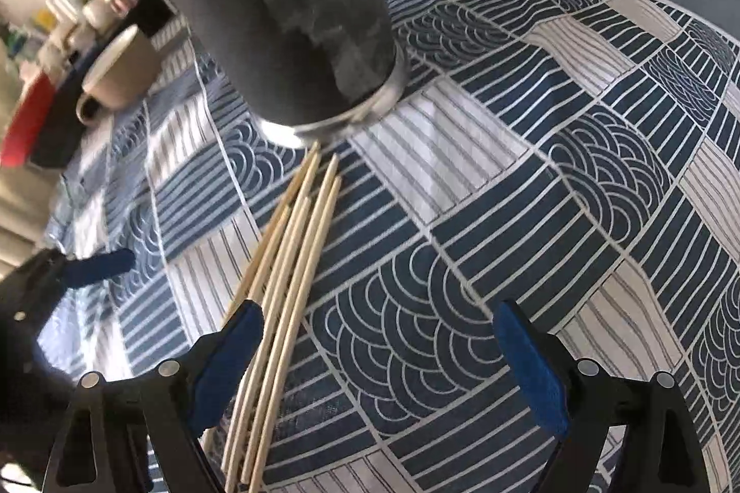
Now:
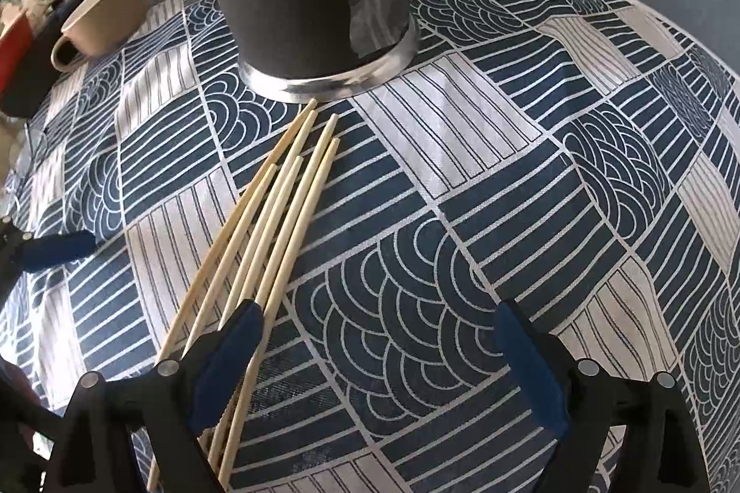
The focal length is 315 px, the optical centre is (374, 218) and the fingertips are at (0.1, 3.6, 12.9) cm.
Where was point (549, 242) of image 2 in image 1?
[538, 254]
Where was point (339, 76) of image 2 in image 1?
[337, 118]
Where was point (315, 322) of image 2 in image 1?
[329, 338]
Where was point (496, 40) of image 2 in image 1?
[482, 59]
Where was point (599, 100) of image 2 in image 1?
[589, 103]
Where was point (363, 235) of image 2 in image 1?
[365, 263]
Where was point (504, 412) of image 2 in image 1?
[501, 413]
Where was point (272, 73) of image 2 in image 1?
[278, 121]
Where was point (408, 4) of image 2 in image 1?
[393, 38]
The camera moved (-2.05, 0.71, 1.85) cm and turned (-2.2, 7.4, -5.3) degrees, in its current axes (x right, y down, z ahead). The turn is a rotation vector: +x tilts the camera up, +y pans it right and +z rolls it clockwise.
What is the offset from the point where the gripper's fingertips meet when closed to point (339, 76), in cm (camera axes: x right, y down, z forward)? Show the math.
Same point in image 1: (337, 118)
Lens distortion: small
Without the rotation = (337, 118) rotated by (2.2, -7.4, 5.3) degrees = (305, 97)
Disparity in x = 305 - 339 = -34 px
Pixels from centre = 305 - 374 = -69 px
Depth = (focal length · move right - pixels from centre · move ahead) / disparity = (315 · (-2.05) - (-69) · 1.85) / (-34) = (-645.75 - (-127.65)) / (-34) = -518.1 / (-34) = 15.2 cm
Right of the camera ≈ -1.8 cm
Down from the camera ≈ -7.4 cm
From the fingertips = (right, down, depth) - fingertips = (-1.8, -7.4, 15.2) - (0.1, 3.6, 12.9) = (-1.9, -11.0, 2.3) cm
Is that point where the fingertips would close? no
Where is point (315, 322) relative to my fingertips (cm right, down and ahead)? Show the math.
Same point in image 1: (329, 338)
Lens distortion: small
Without the rotation = (329, 338) rotated by (2.2, -7.4, 5.3) degrees = (277, 321)
Disparity in x = 277 - 315 = -38 px
Pixels from centre = 277 - 374 = -97 px
Depth = (focal length · move right - pixels from centre · move ahead) / disparity = (315 · (-2.05) - (-97) · 1.85) / (-38) = (-645.75 - (-179.45)) / (-38) = -466.3 / (-38) = 12.3 cm
Right of the camera ≈ -2.4 cm
Down from the camera ≈ 4.3 cm
From the fingertips = (right, down, depth) - fingertips = (-2.4, 4.3, 12.3) - (0.1, 3.6, 12.9) = (-2.5, 0.7, -0.6) cm
Is that point where the fingertips would close? maybe
